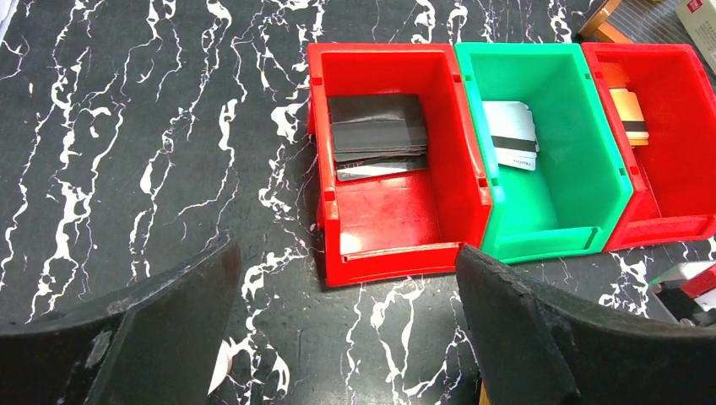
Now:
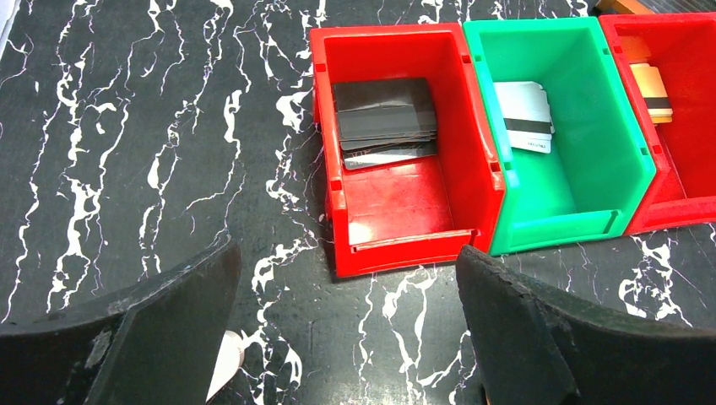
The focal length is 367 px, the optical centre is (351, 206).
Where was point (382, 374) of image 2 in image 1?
[369, 383]
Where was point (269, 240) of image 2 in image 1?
[260, 247]
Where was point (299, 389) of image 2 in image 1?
[286, 397]
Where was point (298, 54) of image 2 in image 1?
[294, 66]
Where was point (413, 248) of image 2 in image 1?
[401, 259]
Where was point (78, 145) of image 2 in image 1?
[70, 148]
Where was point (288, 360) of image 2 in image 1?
[275, 368]
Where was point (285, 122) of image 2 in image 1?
[280, 132]
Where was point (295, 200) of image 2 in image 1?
[287, 209]
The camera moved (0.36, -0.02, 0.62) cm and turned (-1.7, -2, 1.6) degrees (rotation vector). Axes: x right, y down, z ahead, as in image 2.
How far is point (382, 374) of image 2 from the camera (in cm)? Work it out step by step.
Match in image 1: (369, 383)
Lens distortion: small
With the camera's turn undone = (369, 383) rotated by (1.7, 2, -1.6) degrees = (386, 369)
Parallax in y = 369 − 374 = -5 px, too small to triangulate
Estimated depth ≈ 28.4 cm
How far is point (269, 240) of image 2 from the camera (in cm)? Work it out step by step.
Match in image 1: (260, 247)
Lens distortion: small
With the camera's turn undone = (260, 247) rotated by (1.7, 2, -1.6) degrees = (275, 238)
Parallax in x = 275 − 269 = 6 px, too small to triangulate
Estimated depth ≈ 30.3 cm
